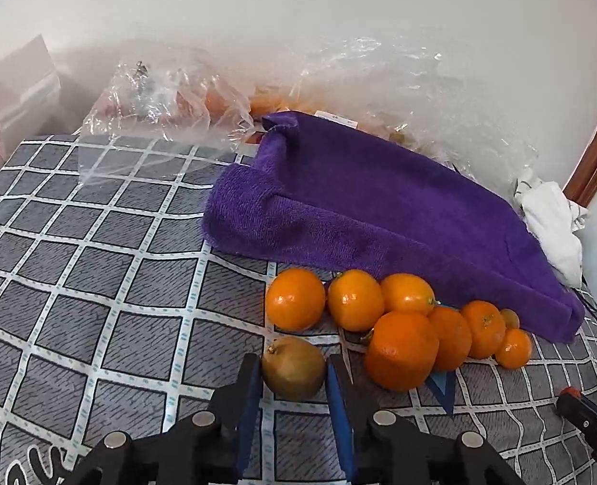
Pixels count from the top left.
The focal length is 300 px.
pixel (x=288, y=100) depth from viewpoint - 0.367 m
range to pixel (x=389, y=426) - 0.067 m
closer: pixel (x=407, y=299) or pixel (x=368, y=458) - Pixel (x=368, y=458)
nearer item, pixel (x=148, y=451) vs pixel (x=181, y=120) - Pixel (x=148, y=451)
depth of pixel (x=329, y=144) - 0.324 m
